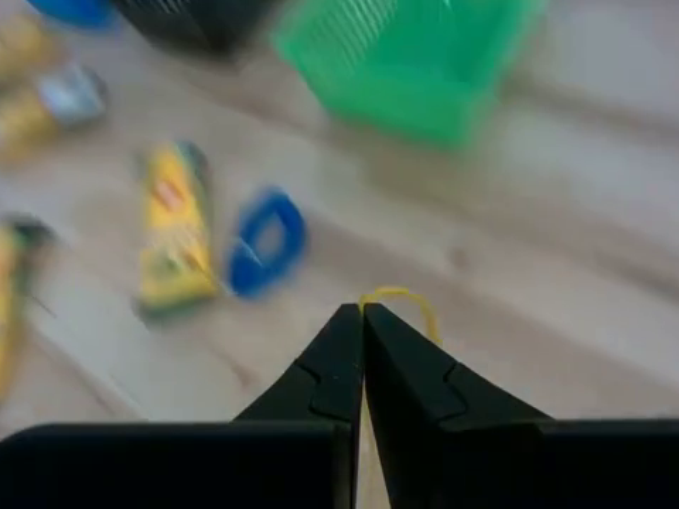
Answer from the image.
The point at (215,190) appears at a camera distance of eleven inches.
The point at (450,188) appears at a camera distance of ten inches.
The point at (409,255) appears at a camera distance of nine inches.
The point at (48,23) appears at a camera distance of fifteen inches.
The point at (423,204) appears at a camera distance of ten inches.
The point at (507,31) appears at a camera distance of eight inches.
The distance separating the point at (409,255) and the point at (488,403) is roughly seven inches.
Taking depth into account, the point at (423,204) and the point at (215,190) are five inches apart.
